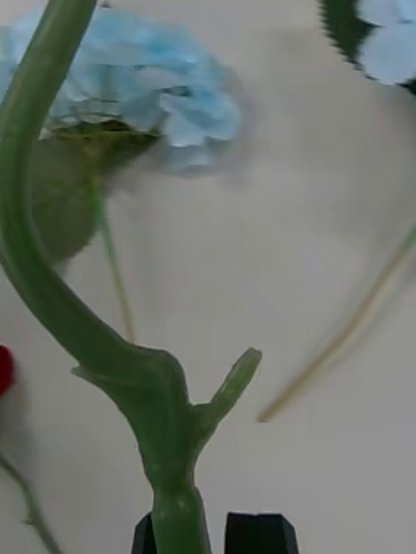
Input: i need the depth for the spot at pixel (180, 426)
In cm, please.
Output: 9cm.
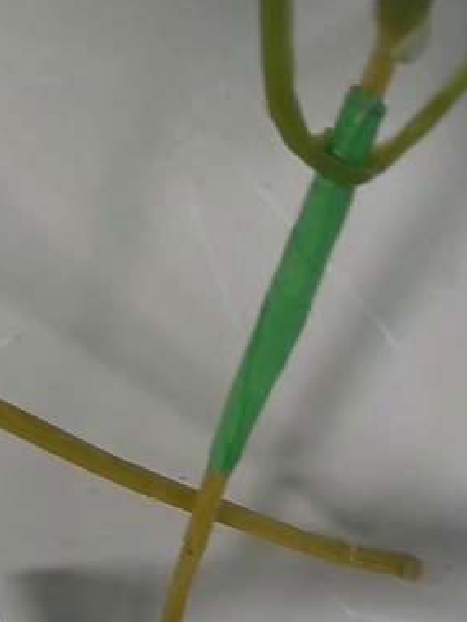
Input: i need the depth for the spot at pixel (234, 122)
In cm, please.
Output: 8cm.
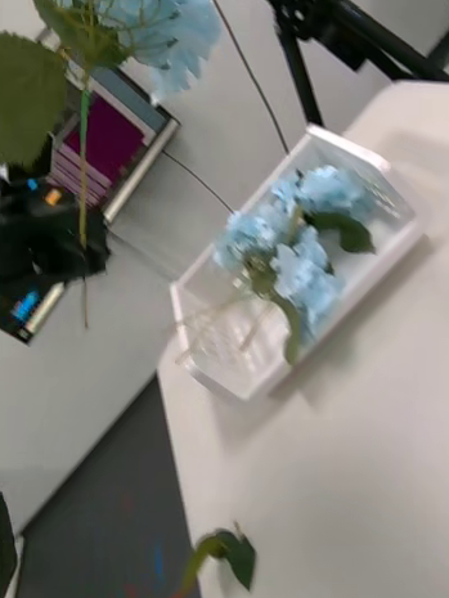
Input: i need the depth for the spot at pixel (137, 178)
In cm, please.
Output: 201cm.
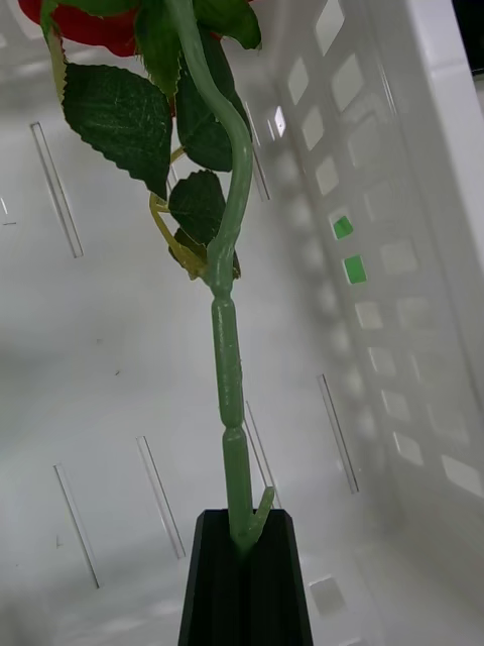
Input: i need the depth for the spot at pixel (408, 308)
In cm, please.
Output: 17cm.
